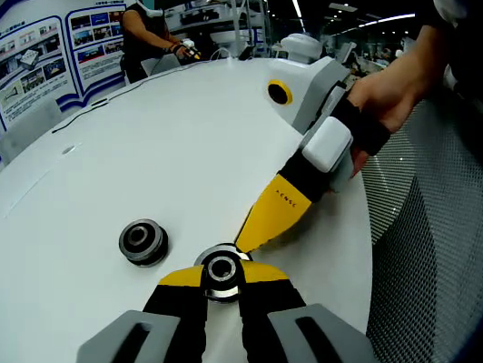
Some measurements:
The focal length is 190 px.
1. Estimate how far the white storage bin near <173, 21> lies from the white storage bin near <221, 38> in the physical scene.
Around 49.0 inches
